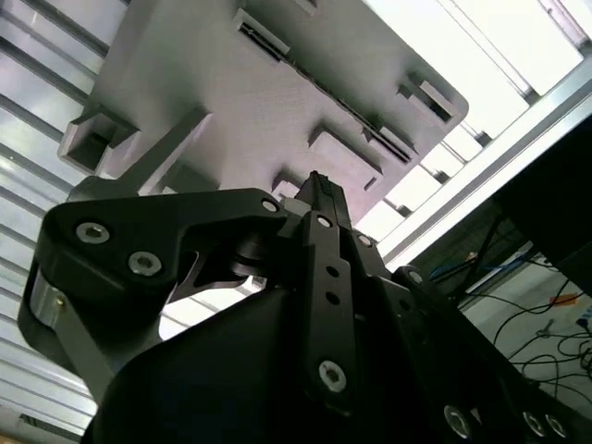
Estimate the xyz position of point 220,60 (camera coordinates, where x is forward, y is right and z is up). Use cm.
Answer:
(24.0, -4.9, 10.5)

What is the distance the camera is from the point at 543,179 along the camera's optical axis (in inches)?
41.30

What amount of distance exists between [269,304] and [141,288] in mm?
28

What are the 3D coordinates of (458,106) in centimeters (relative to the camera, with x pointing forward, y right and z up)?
(24.9, 11.2, 7.7)

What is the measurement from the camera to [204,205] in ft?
0.328

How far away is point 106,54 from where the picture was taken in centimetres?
24.6

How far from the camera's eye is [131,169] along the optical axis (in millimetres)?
164

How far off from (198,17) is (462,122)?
19.3 centimetres

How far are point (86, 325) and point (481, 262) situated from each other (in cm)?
138.5

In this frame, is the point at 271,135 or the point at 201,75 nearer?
the point at 201,75

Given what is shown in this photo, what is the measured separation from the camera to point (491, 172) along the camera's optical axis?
28.1 centimetres

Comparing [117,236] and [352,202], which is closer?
[117,236]

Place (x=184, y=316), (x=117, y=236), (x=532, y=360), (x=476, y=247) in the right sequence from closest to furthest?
(x=117, y=236) < (x=184, y=316) < (x=476, y=247) < (x=532, y=360)

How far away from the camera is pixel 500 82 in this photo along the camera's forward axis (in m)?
0.245

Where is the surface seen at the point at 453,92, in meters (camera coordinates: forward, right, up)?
(0.245, 0.107, 0.085)

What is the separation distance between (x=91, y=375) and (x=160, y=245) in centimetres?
2.8

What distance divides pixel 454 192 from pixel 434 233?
3.9cm

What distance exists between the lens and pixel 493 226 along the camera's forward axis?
1192mm

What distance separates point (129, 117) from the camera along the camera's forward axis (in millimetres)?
262

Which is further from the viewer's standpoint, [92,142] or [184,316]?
[184,316]

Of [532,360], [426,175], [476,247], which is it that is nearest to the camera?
[426,175]

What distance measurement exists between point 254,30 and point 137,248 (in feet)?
0.575

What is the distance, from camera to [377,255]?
0.396 ft
